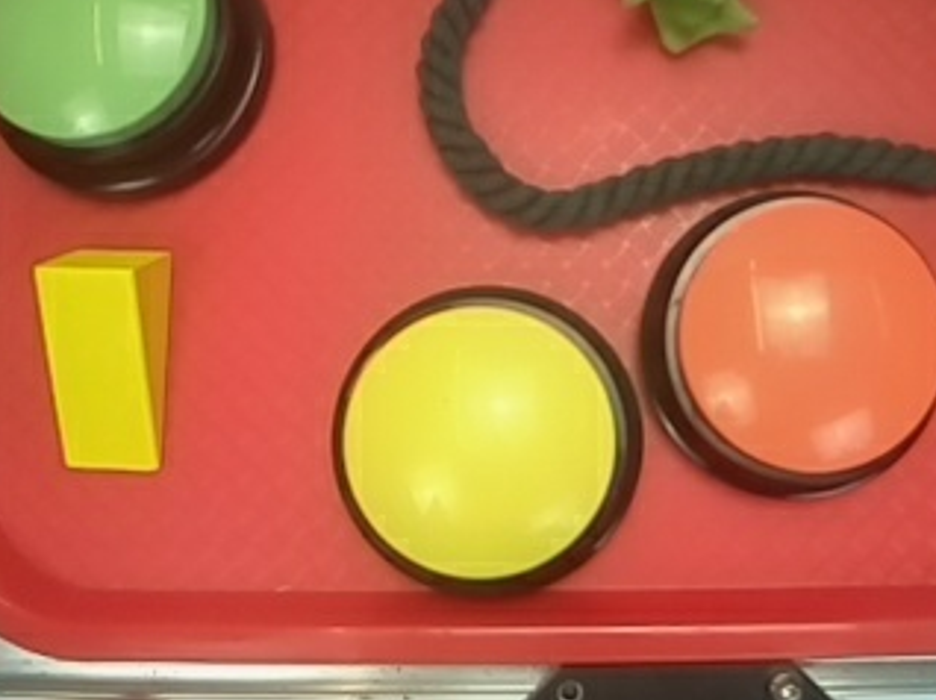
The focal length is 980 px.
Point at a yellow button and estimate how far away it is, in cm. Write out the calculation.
Location: (487, 439)
Opposite edges: (337, 441), (640, 441)
Apparent size = 640 - 337 = 303 px
Physical size: about 7.9 cm
Distance = focal length * physical size / apparent size = 980 * 7.9 / 303 = 25.6 cm
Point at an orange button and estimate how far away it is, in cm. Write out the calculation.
Location: (802, 342)
Opposite edges: (780, 194), (813, 492)
Apparent size = sqrt((813 - 780)^2 + (492 - 194)^2) = 300 px
Physical size: about 7.9 cm
Distance = focal length * physical size / apparent size = 980 * 7.9 / 300 = 25.8 cm
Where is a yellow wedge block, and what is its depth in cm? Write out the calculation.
Location: (104, 354)
Opposite edges: (48, 361), (166, 361)
Apparent size = 166 - 48 = 118 px
Physical size: about 3.1 cm
Distance = focal length * physical size / apparent size = 980 * 3.1 / 118 = 25.7 cm
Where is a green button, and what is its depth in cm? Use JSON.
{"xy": [92, 22], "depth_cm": 25.0}
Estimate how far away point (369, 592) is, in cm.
27.9
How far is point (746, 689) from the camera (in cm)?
26.5
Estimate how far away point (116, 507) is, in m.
0.278
